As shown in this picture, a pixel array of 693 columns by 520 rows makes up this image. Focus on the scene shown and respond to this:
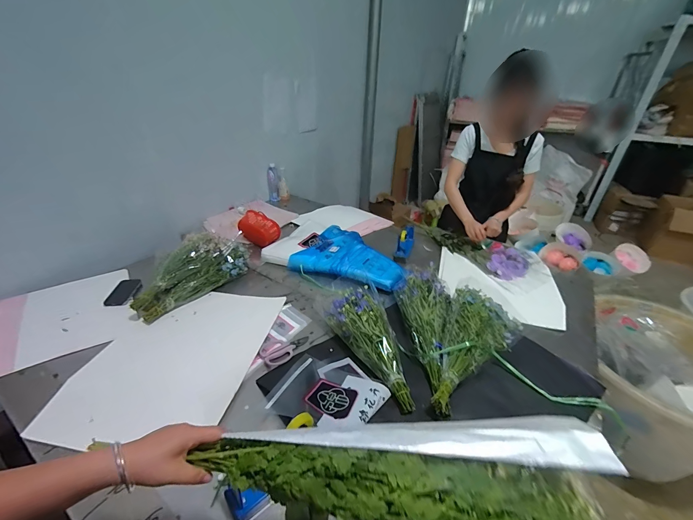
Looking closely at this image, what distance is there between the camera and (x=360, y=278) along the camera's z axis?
3.994ft

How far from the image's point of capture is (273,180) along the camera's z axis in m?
1.982

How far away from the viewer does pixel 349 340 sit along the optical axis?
93.1 centimetres

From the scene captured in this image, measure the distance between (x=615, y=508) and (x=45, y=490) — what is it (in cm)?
190.1

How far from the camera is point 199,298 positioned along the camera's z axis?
1.113 meters

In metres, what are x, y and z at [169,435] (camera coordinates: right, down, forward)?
(-0.243, 0.241, 0.420)

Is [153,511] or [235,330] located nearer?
[153,511]

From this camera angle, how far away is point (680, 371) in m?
1.429

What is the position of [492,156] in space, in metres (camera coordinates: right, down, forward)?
(0.697, -0.489, 1.459)

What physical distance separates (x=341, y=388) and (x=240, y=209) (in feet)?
4.073

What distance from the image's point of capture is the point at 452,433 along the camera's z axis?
1.286ft

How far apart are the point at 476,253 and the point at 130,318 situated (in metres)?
1.387

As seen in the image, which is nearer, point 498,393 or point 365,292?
point 498,393

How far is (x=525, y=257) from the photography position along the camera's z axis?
1.347m

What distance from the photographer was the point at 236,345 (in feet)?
3.385

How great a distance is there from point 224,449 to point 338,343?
22.73 inches

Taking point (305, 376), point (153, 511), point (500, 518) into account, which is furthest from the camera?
point (305, 376)

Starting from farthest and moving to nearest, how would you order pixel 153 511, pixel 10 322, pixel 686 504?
pixel 686 504 > pixel 10 322 > pixel 153 511

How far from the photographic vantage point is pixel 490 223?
147.3 cm

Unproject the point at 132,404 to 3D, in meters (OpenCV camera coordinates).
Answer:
(-0.612, 0.415, 0.878)

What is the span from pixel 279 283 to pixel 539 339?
3.144ft

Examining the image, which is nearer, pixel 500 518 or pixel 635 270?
pixel 500 518

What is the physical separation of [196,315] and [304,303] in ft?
1.214
